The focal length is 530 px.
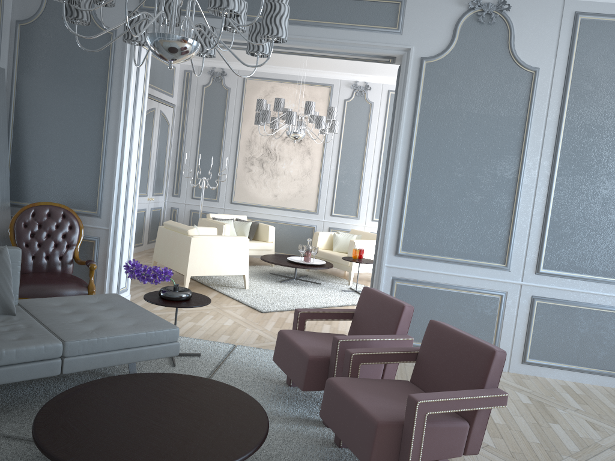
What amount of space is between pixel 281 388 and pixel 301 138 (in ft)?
12.0

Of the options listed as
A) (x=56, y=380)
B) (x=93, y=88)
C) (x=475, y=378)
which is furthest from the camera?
(x=93, y=88)

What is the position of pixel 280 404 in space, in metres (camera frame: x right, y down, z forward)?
(-0.14, 0.98, 2.85)

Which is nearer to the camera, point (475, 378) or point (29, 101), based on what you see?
point (475, 378)

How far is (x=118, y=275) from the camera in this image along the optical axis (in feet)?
13.9

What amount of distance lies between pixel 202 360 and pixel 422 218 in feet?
5.98

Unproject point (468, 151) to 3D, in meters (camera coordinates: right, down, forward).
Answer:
(1.15, -0.50, 3.81)

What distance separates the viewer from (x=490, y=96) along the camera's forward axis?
3771mm

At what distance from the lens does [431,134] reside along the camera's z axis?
3832 millimetres

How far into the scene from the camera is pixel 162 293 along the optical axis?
3257 millimetres

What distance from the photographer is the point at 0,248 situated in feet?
9.07

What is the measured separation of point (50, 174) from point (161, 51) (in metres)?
2.44

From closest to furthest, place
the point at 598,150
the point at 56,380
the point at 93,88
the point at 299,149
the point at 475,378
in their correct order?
the point at 475,378
the point at 56,380
the point at 598,150
the point at 93,88
the point at 299,149

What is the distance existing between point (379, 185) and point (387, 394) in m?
5.41

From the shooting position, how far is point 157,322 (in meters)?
2.87

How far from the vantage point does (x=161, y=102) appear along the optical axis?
23.7 ft

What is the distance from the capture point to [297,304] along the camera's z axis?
17.0 feet

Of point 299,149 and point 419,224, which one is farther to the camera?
point 299,149

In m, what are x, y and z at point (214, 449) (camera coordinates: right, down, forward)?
(-0.33, 0.81, 1.88)

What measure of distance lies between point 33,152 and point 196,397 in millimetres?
2834

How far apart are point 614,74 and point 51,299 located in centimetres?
392

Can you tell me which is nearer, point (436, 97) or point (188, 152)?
point (436, 97)

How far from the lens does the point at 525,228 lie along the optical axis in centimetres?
380
